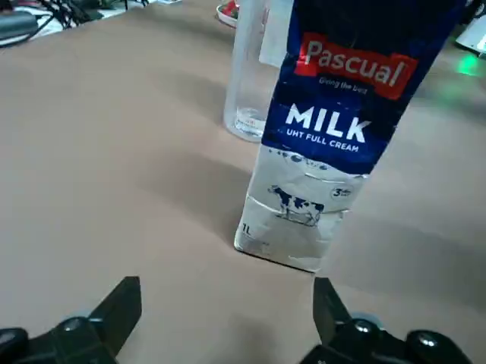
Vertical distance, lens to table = 20.8 cm
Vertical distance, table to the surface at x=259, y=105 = 4.9 cm
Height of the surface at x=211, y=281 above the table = 0.0 cm
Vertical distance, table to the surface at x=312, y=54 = 16.5 cm
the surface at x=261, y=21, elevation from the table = 13.5 cm
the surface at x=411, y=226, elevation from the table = 0.0 cm
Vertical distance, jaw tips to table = 6.6 cm
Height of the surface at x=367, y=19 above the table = 18.5 cm
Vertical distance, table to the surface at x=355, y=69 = 16.4 cm
